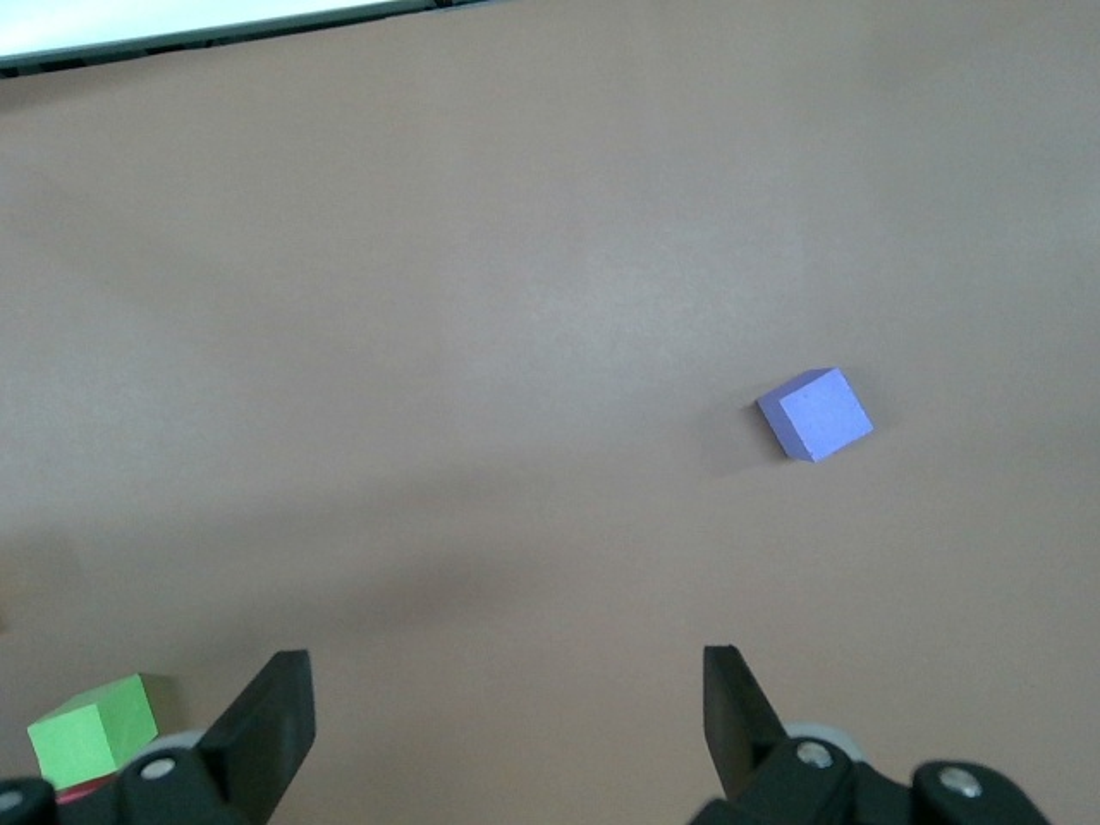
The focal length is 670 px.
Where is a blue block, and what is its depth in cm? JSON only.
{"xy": [815, 413], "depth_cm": 54.9}
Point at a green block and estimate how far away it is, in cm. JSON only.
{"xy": [90, 738], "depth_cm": 54.3}
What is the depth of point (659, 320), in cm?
60.2
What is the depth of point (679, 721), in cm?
62.3
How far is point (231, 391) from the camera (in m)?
0.597
